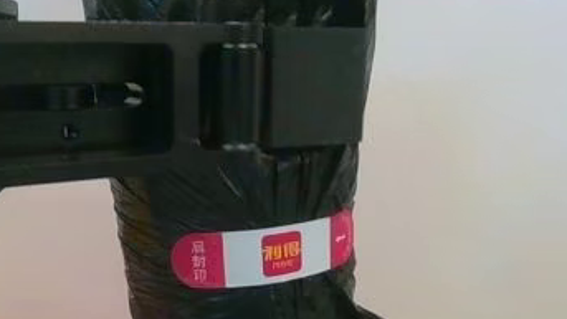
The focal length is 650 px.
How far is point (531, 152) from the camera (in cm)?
39.5
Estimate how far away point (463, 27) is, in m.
0.383
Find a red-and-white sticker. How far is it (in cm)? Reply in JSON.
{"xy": [247, 258], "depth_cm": 10.7}
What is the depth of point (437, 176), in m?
0.410
